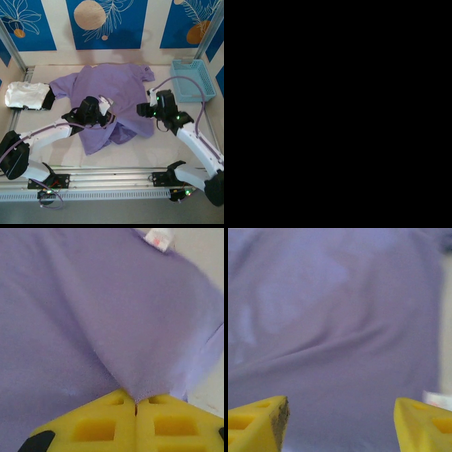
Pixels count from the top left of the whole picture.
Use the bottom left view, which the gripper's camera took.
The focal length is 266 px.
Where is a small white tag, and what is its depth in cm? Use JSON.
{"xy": [159, 236], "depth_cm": 34.2}
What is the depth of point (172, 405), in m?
0.077
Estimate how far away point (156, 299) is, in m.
0.294
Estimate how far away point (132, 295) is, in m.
0.294
